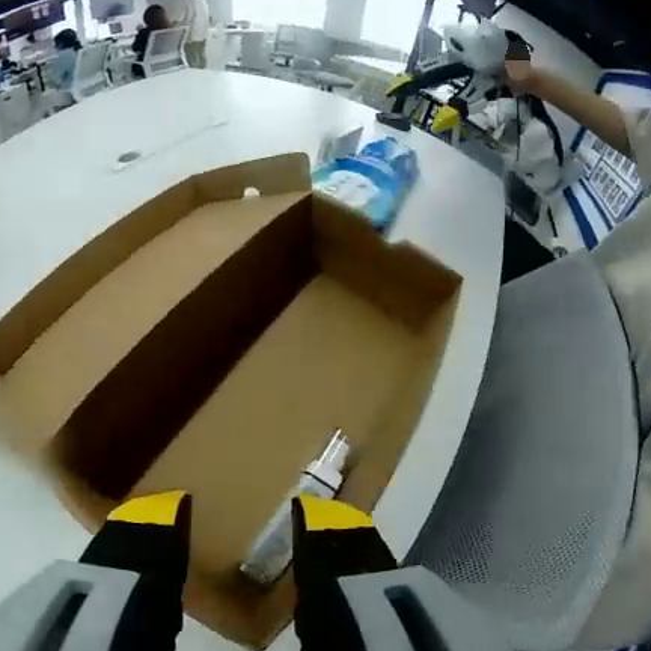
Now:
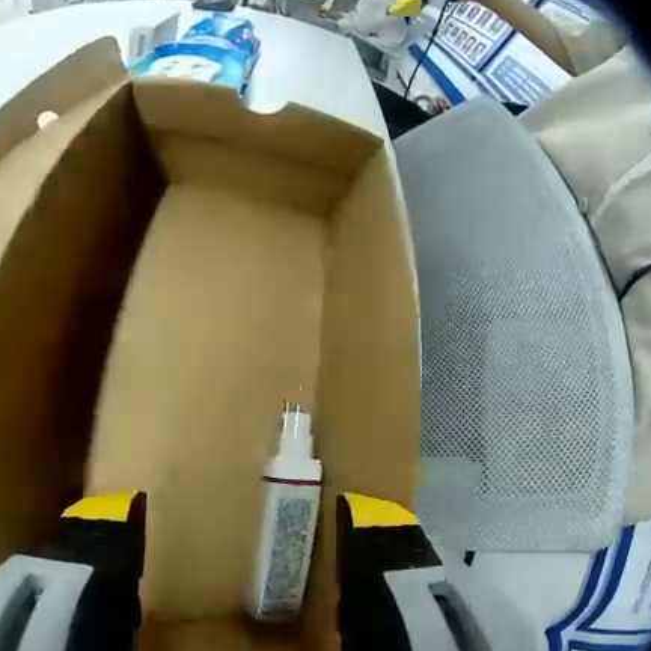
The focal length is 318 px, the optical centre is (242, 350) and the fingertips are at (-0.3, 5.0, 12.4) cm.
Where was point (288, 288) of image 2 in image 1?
[369, 371]
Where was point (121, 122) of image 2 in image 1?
[298, 218]
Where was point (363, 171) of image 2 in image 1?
[443, 303]
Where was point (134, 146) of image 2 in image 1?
[303, 235]
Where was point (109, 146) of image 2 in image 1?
[286, 233]
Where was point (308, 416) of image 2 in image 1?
[347, 446]
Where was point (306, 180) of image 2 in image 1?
[407, 300]
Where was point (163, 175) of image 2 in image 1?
[316, 264]
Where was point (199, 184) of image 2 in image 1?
[338, 279]
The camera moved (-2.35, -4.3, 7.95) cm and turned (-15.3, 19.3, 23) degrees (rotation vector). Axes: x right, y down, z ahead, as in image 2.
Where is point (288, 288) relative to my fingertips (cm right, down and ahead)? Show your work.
In image 1: (369, 371)
Lens distortion: too large to triangulate
Depth by eye ≈ 20.3 cm
Right of the camera = (x - centre x) * depth / focal length = (288 - 242) * 20.3 / 318 = 2.9 cm
Down from the camera = (y - centre y) * depth / focal length = (288 - 350) * 20.3 / 318 = -4.0 cm
Offset = (right, down, depth) - fingertips = (2.9, -4.0, 20.3) - (-0.3, 5.0, 12.4) = (3.2, -9.0, 7.9) cm
Would closing now pinch that exact spot? no
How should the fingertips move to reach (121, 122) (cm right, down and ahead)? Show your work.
In image 1: (298, 218)
Lens distortion: too large to triangulate
Depth by eye ≈ 13.2 cm
Right of the camera ≈ -6.6 cm
Down from the camera ≈ -12.5 cm
Offset = (right, down, depth) - fingertips = (-6.6, -12.5, 13.2) - (-0.3, 5.0, 12.4) = (-6.3, -17.5, 0.8) cm
Would closing now pinch that exact spot? no
